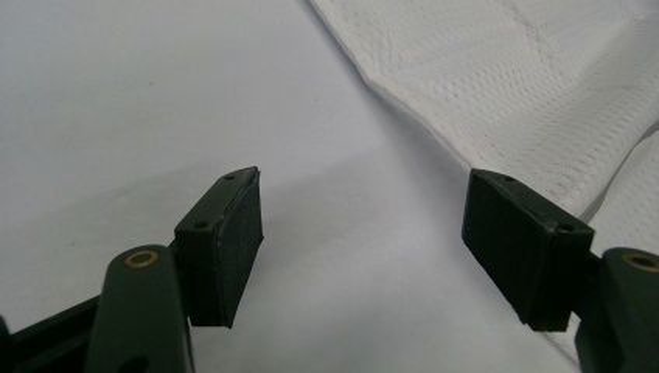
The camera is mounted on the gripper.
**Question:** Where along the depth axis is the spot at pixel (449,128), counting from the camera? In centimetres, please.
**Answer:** 17.0 centimetres.

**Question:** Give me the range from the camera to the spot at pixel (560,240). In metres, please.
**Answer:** 0.068 metres.

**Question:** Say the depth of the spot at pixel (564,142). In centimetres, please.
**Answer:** 19.1 centimetres.

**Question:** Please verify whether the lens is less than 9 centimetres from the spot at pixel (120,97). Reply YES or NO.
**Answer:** NO.

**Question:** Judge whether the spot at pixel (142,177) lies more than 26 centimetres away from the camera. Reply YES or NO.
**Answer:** NO.

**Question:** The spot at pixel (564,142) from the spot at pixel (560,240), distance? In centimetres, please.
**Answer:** 15.5 centimetres.

